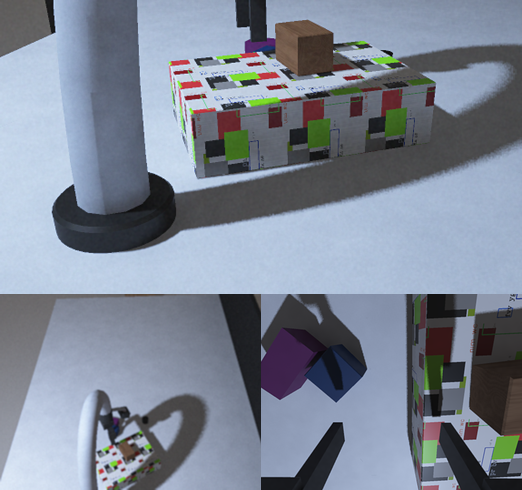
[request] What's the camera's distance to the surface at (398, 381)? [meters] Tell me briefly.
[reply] The depth is 0.180 meters.
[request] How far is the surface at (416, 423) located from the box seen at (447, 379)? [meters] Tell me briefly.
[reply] Estimated: 0.067 meters.
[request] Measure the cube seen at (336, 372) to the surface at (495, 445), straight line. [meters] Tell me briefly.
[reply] approx 0.161 meters
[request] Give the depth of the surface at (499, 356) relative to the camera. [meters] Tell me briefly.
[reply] About 0.113 meters.
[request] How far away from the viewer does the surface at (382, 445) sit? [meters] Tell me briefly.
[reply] Close to 0.211 meters.
